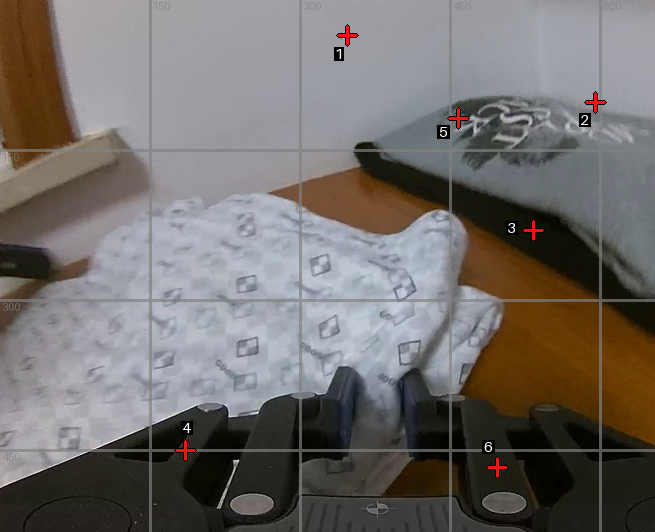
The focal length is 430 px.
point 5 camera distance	40.7 centimetres.
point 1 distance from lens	39.9 centimetres.
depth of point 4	7.1 centimetres.
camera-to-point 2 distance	43.6 centimetres.
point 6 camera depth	6.3 centimetres.
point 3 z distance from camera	24.3 centimetres.
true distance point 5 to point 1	14.4 centimetres.
